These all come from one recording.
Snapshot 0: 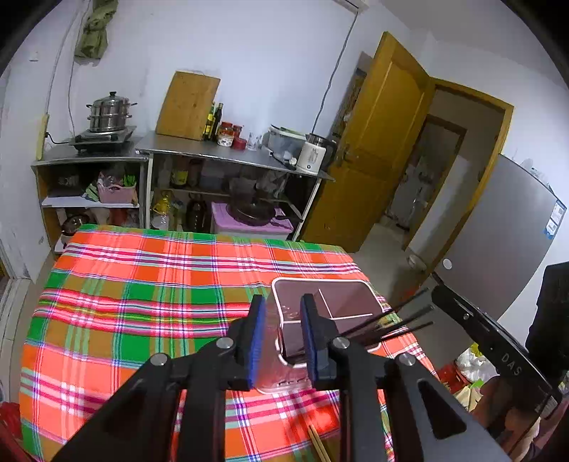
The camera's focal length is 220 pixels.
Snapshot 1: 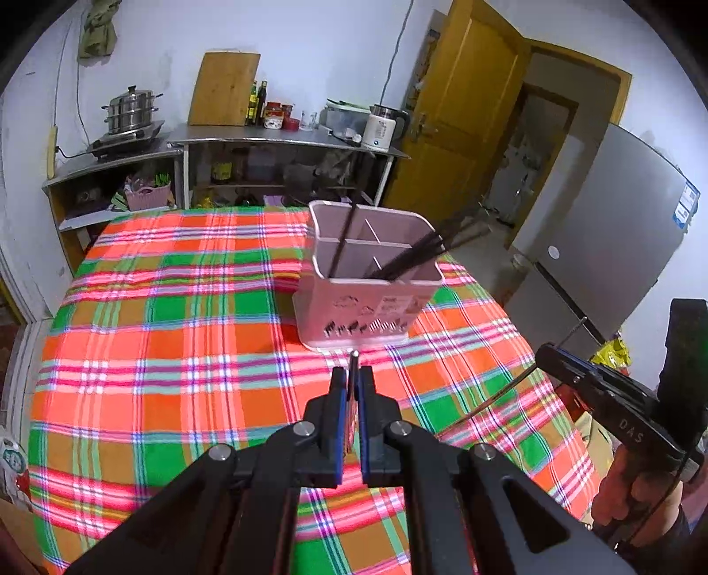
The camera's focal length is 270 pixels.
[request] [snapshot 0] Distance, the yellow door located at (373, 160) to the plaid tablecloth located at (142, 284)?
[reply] 1700 millimeters
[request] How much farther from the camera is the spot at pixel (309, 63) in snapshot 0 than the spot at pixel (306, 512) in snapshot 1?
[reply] 995 millimeters
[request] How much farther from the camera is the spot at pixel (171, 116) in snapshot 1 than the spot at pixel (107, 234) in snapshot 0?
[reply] 583 millimeters
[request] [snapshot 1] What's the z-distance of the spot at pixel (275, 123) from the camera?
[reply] 1158 millimeters
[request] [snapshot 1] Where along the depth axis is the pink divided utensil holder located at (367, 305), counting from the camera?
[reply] 284 millimeters
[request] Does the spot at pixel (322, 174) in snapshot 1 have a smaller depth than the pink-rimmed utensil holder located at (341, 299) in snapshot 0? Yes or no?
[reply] no
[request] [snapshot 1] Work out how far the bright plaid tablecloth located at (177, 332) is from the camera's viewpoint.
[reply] 270 millimeters
